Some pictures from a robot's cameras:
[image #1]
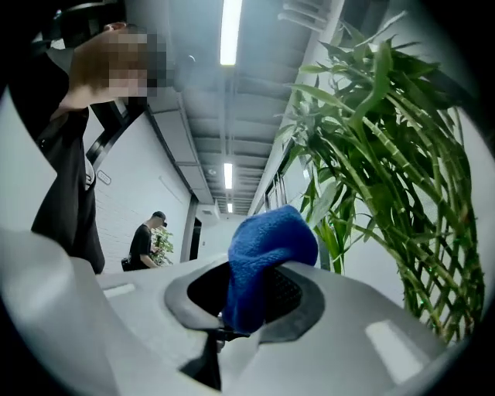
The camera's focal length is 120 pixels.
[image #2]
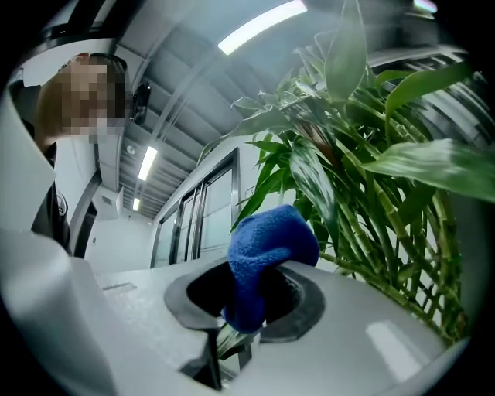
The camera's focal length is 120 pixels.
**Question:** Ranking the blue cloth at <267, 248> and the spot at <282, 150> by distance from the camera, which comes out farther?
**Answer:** The spot at <282, 150> is deeper.

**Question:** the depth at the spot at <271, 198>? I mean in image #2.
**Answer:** 0.86m from the camera.

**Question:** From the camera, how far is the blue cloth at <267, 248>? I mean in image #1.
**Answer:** Roughly 0.09m.

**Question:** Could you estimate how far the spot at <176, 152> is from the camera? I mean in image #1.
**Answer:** It's roughly 2.27m from the lens.

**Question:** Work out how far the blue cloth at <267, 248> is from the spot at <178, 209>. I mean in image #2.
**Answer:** I'd say 2.68m.

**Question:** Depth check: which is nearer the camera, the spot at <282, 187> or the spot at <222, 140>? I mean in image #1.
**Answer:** It looks like the spot at <282, 187> is nearer.

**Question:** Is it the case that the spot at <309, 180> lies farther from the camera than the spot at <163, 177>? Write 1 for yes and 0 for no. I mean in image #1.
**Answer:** 0

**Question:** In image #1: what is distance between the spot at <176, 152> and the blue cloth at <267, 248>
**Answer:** Roughly 2.90m in a straight line.

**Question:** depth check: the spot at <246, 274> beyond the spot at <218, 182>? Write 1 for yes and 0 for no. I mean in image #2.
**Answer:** 0

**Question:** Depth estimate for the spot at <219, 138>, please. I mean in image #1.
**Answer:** About 2.43m from the camera.

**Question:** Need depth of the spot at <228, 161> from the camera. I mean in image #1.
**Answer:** Around 3.08m.

